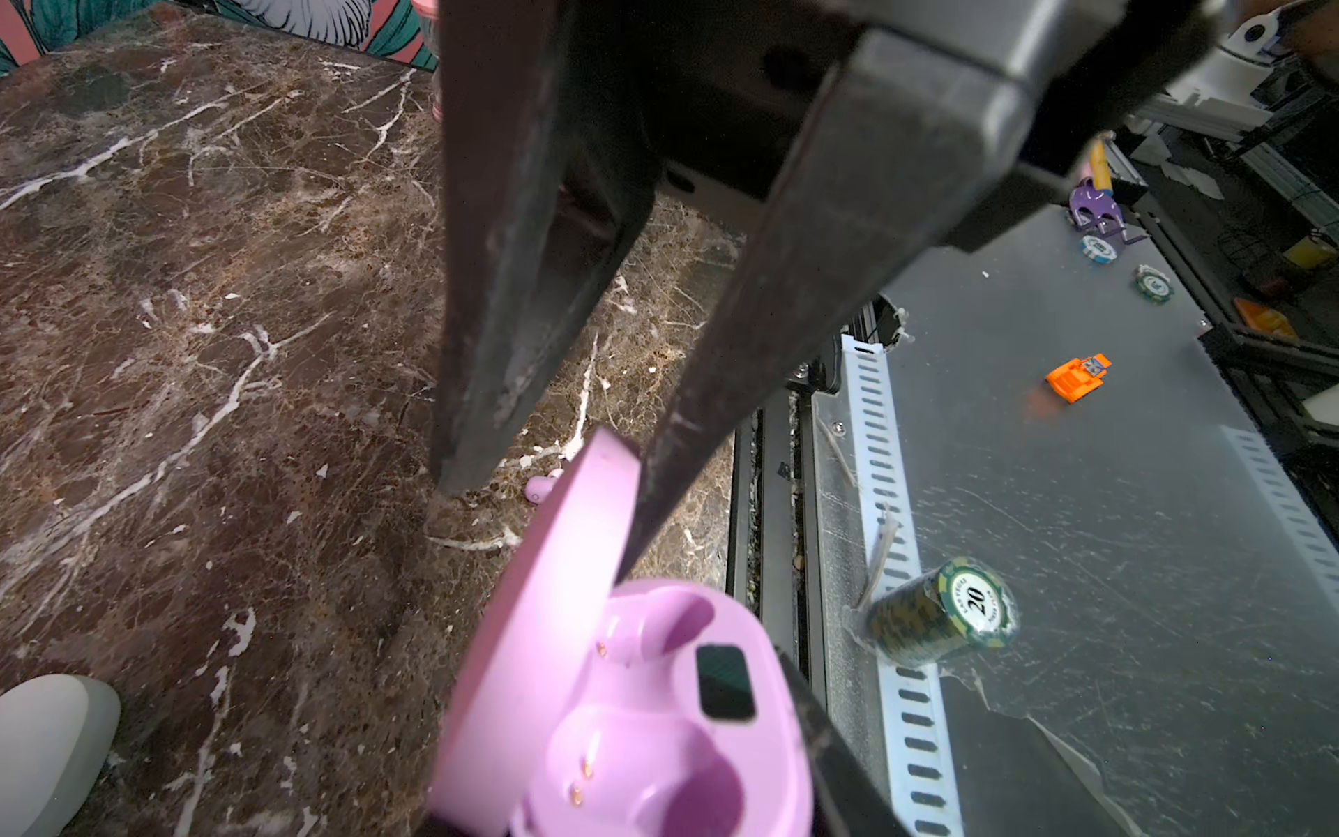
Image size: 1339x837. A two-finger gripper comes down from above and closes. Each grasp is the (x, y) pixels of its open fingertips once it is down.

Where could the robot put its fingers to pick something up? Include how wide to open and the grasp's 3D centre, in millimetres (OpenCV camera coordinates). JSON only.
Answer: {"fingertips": [[909, 556], [974, 681]], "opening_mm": 62, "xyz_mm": [156, 109, 258]}

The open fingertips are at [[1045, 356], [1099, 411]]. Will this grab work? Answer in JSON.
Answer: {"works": true}

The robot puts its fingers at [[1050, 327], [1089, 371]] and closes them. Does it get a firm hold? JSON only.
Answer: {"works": false, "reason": "finger_hits_object"}

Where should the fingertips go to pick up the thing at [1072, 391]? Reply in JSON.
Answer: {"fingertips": [[1050, 361], [1096, 405]]}

